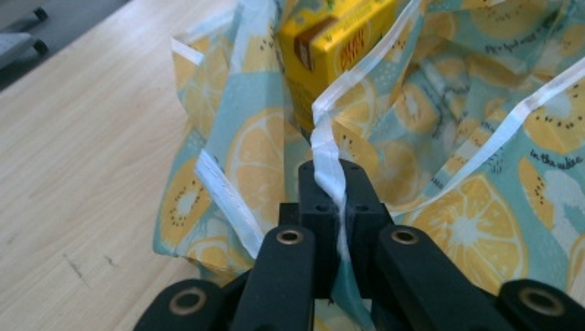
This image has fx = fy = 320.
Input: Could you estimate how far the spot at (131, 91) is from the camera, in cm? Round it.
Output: 35 centimetres from the camera.
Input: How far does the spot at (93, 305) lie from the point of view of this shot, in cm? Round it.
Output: Roughly 23 centimetres.
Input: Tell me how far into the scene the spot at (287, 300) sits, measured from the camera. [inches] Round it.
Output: Roughly 2 inches from the viewpoint.
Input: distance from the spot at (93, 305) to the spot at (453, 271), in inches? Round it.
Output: Estimated: 10 inches.
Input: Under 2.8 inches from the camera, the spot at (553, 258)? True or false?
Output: False
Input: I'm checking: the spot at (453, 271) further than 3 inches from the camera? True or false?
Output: False
